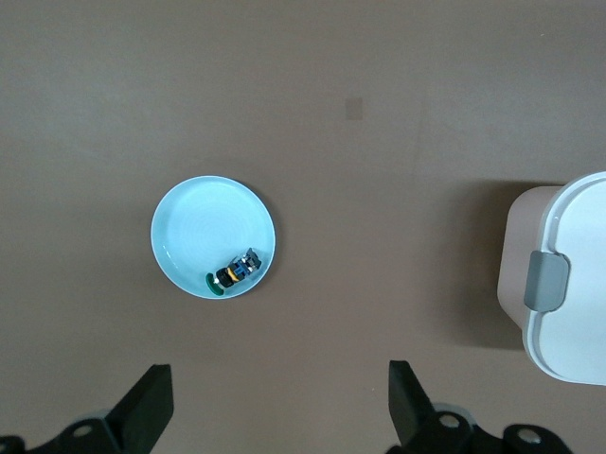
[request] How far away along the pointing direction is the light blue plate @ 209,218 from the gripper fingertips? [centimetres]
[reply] 38.8 centimetres
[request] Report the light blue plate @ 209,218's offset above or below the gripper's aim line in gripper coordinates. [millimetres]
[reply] Up: 48 millimetres
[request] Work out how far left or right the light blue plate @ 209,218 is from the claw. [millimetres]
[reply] Left: 134 millimetres
